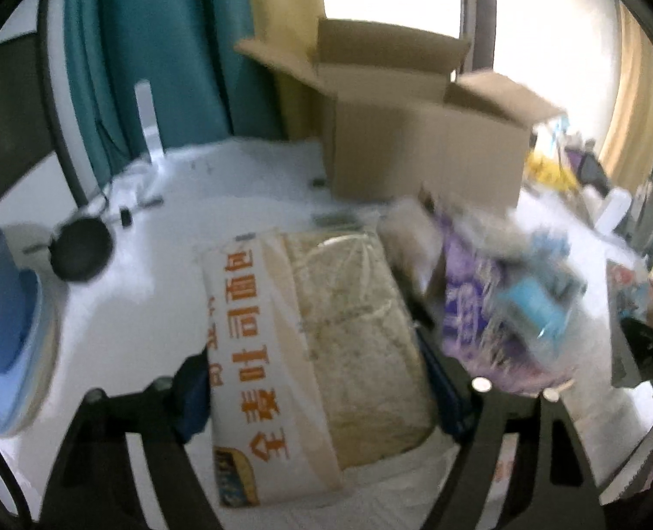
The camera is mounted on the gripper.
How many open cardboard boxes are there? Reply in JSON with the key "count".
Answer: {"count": 1}
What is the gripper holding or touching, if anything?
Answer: A package with orange writing
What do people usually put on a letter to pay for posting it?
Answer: A postage stamp
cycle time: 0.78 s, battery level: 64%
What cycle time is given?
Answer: The cycle time given is 0.78 s.
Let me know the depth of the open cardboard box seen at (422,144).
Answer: around 241 mm
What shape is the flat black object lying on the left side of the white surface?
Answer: Round, like a disc
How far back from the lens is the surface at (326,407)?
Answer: around 82 mm
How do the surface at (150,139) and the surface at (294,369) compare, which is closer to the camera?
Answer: the surface at (294,369)
